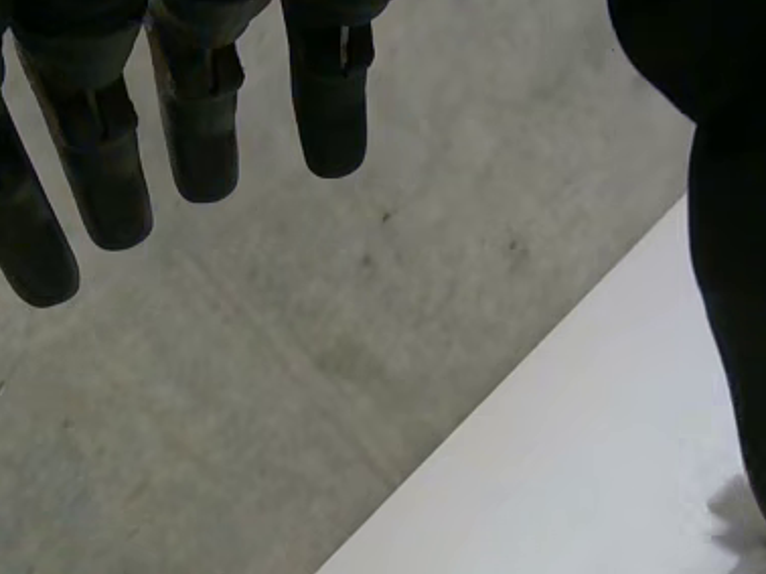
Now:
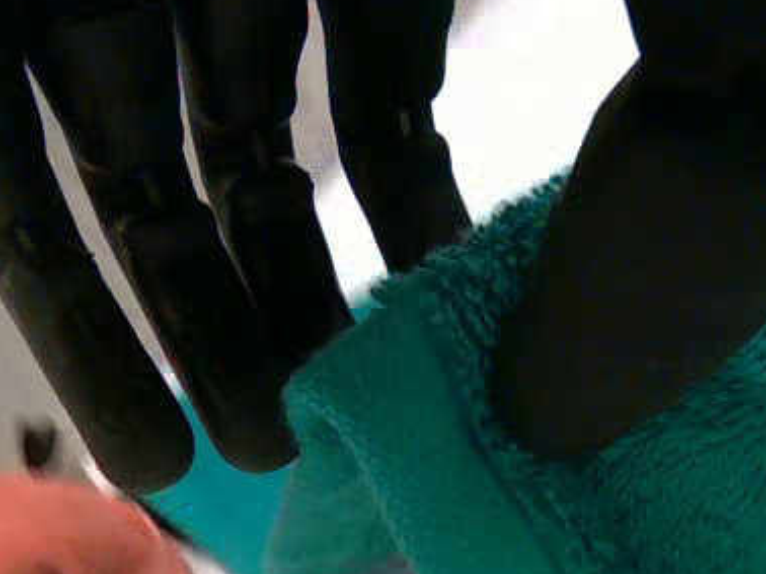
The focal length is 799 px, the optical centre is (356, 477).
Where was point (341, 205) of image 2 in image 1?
[556, 382]
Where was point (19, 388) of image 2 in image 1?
[231, 533]
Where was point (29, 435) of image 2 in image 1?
out of view
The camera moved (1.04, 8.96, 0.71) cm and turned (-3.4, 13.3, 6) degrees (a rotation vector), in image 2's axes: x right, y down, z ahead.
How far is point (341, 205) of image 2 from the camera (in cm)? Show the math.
In image 1: (556, 382)
Lens distortion: small
Corrected for the turn = (556, 382) rotated by (3.4, -13.3, -6) degrees = (355, 326)
Parallax in y = 326 - 205 = 121 px
Pixels from centre = 326 - 477 = -151 px
Depth = (focal length * move down - pixels from centre * move ahead) / parallax = (799 * 8.96 - (-151) * 0.71) / 121 = (7159.04 - (-107.21)) / 121 = 7266.25 / 121 = 60.1 cm
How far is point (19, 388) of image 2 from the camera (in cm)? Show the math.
In image 1: (231, 533)
Lens distortion: small
Corrected for the turn = (231, 533) rotated by (3.4, -13.3, -6) degrees = (36, 511)
Parallax in y = 511 - 388 = 123 px
Pixels from centre = 511 - 477 = 34 px
Depth = (focal length * move down - pixels from centre * move ahead) / parallax = (799 * 8.96 - 34 * 0.71) / 123 = (7159.04 - 24.14) / 123 = 7134.9 / 123 = 58.0 cm
